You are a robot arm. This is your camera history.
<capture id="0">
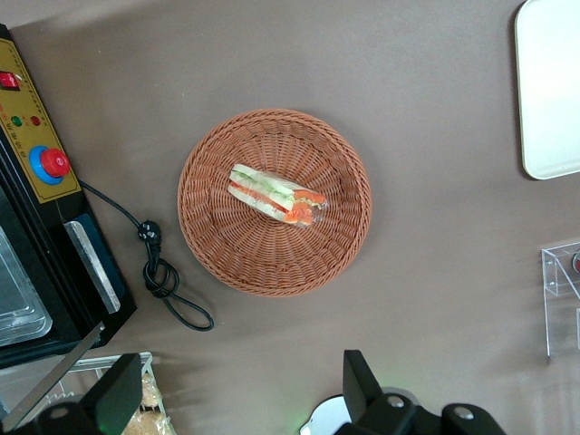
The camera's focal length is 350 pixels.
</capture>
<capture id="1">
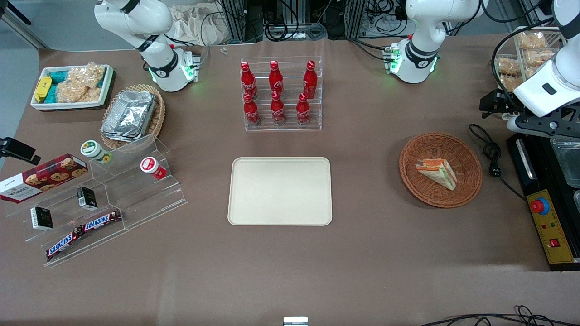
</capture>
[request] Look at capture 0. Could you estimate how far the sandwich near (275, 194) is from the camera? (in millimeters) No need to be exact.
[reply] 477 millimeters.
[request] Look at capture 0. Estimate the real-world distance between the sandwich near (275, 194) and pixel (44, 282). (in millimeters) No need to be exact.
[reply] 322 millimeters.
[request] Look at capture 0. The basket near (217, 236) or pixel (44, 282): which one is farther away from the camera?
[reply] The basket near (217, 236).
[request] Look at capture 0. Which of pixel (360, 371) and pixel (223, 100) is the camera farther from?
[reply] Pixel (223, 100).
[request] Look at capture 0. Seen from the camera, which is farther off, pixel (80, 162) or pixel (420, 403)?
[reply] Pixel (420, 403).
